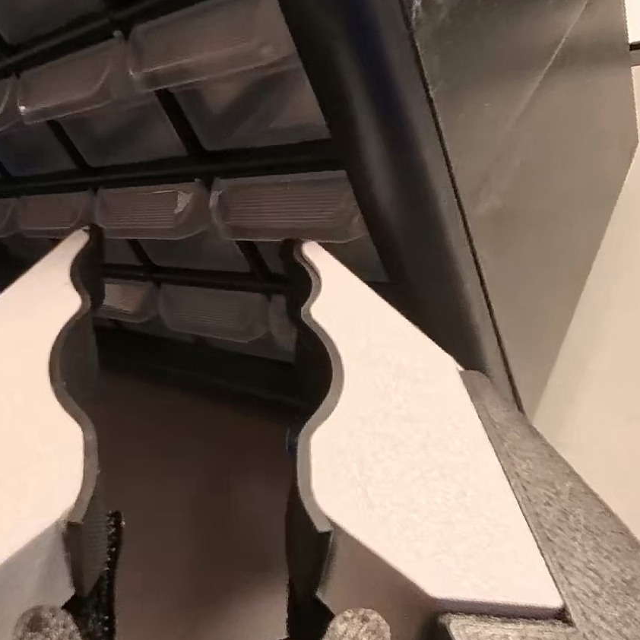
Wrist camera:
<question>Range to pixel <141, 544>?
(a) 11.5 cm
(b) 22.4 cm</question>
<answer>b</answer>
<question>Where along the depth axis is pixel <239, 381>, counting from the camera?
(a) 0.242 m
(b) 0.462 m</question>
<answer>a</answer>
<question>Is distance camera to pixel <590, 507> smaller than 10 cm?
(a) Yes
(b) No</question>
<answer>a</answer>
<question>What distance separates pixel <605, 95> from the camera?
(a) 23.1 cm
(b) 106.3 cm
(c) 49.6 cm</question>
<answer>a</answer>
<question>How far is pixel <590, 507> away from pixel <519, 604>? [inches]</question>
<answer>0.7 in.</answer>
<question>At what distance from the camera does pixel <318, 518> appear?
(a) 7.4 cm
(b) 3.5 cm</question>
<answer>a</answer>
